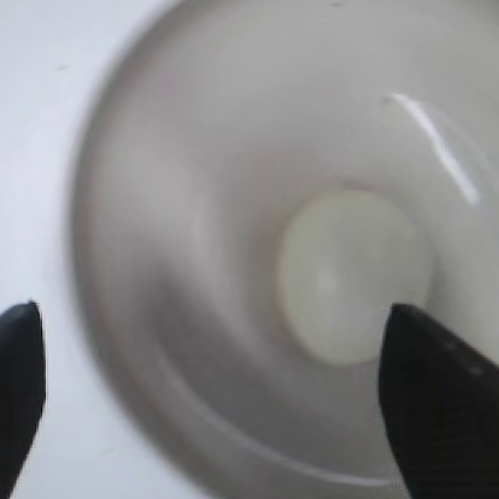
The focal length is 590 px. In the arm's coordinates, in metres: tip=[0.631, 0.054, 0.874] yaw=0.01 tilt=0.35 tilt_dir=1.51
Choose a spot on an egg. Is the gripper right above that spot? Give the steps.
Egg: pixel (350, 273)
Spot straight below the gripper: (198, 276)
Error right in the picture ≈ 0.057 m
Error up in the picture ≈ 0.002 m
Picture right, in the arm's axes = (cos(yaw), sin(yaw)) = (cos(0.01), sin(0.01)) = (1.000, 0.010)
Picture up, in the arm's axes = (-sin(yaw), cos(yaw)) = (-0.010, 1.000)
Move = error right × picture right + error up × picture up = 0.057 × (1.000, 0.010) + 0.002 × (-0.010, 1.000) = (0.057, 0.003) m
Target = tip + move = (0.631, 0.054) + (0.057, 0.003) = (0.688, 0.057) m
Distance to move = √(0.057² + 0.003²) = 0.057 m
Lined up (within 0.02 m)? 0.057 ≥ 0.02, so no
